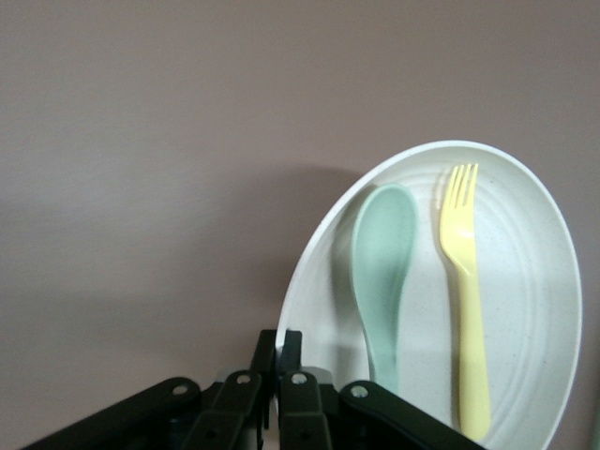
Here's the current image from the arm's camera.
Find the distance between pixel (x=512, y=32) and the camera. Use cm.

In this image, the depth of pixel (x=512, y=32) is roughly 29.2 centimetres.

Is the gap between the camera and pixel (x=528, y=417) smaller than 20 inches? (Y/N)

Y

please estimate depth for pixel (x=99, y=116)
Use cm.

Pixel (x=99, y=116) has a depth from the camera of 25.3 centimetres.

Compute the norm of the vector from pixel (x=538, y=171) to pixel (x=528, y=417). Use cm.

The direct distance between pixel (x=538, y=171) and pixel (x=528, y=417) works out to 18.8 centimetres.

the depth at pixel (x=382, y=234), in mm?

The camera sees pixel (x=382, y=234) at a depth of 170 millimetres.

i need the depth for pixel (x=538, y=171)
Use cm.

Measured from the camera, pixel (x=538, y=171) is 29.2 centimetres away.

